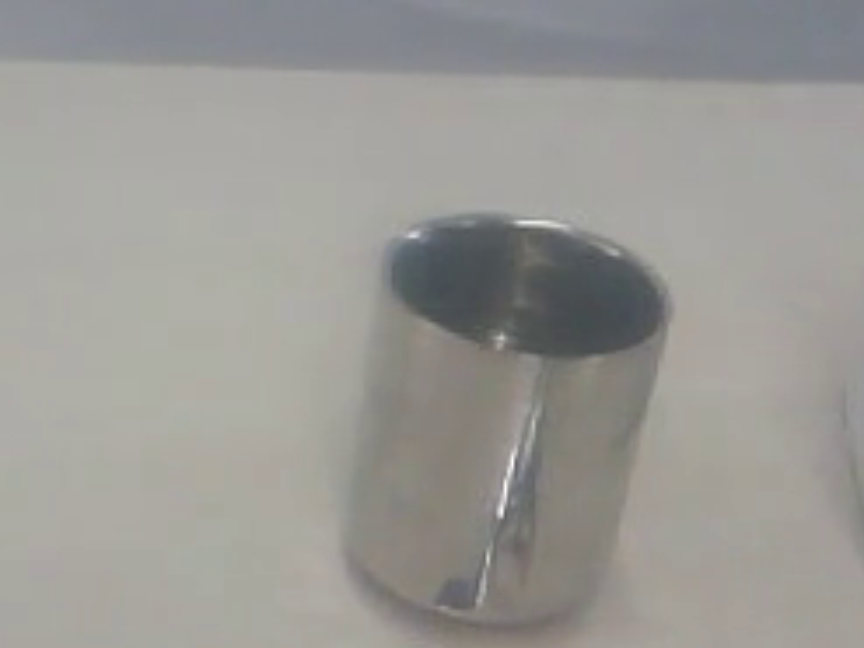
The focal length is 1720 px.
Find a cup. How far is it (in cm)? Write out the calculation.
Position in the image: (550, 457)
Edge pixels: (474, 622), (536, 220)
Span in pixels = √((536 − 474)² + (622 − 220)²) = 407 px
Real span ≈ 9.7 cm
Depth = focal length × real span ÷ span in pixels = 1720 × 9.7 ÷ 407 = 41.0 cm
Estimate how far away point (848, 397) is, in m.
0.499
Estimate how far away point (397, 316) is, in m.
0.380
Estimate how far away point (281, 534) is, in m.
0.436
